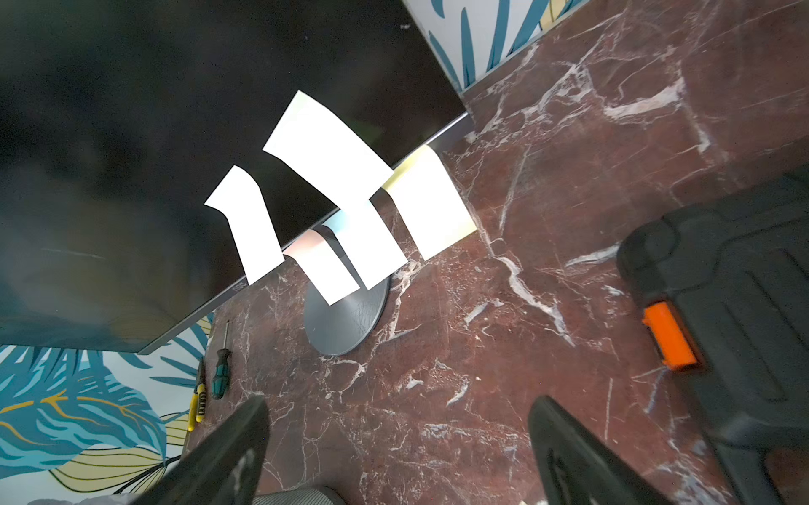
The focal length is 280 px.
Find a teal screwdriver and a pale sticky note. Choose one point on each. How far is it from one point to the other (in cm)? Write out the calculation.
Teal screwdriver: pixel (223, 367), depth ≈ 63.2 cm
Pale sticky note: pixel (436, 218), depth ≈ 22.6 cm
Offset in the image plane ≈ 50.0 cm
Depth offset = 63.2 - 22.6 = 40.6 cm
Total distance = √(offset in the image plane² + depth offset²) = √(50.0² + 40.6²) = 64.4 cm
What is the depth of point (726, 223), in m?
0.17
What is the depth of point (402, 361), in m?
0.37
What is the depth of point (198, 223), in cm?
24.6
